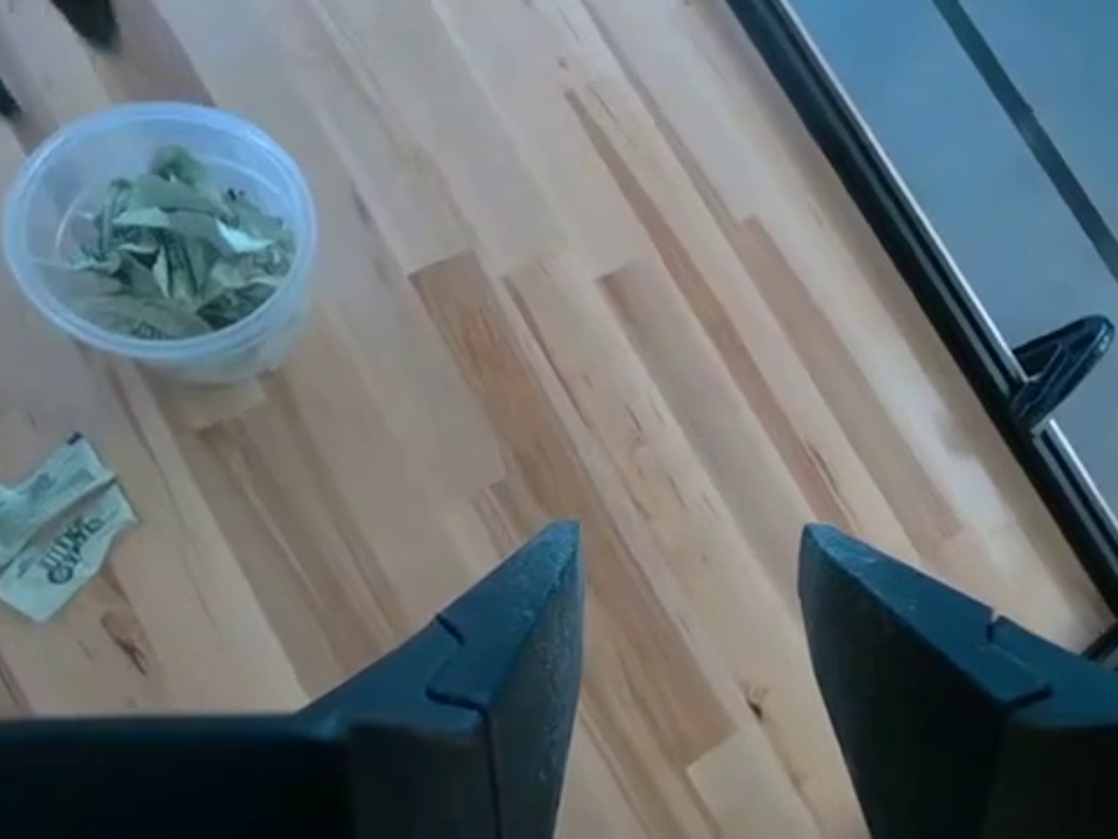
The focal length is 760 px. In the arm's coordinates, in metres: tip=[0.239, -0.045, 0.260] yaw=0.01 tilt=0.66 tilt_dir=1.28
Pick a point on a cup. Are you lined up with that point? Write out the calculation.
Cup: pixel (161, 234)
Going straight down, the gripper lands at: (524, 607)
Offset right in the image ~ -0.160 m
Offset up in the image ~ 0.141 m
Image right, in the arm's axes = (cos(yaw), sin(yaw)) = (cos(0.01), sin(0.01)) = (1.000, 0.010)
Image up, in the arm's axes = (-sin(yaw), cos(yaw)) = (-0.010, 1.000)
Move = offset right * image right + offset up * image up = -0.160 * (1.000, 0.010) + 0.141 * (-0.010, 1.000) = (-0.161, 0.139) m
Goal = tip + move = (0.239, -0.045) + (-0.161, 0.139) = (0.078, 0.094) m
Length of the move = sqrt((-0.161)**2 + 0.139**2) = 0.213 m
Lined up (within 0.02 m)? 0.213 >= 0.02, so no
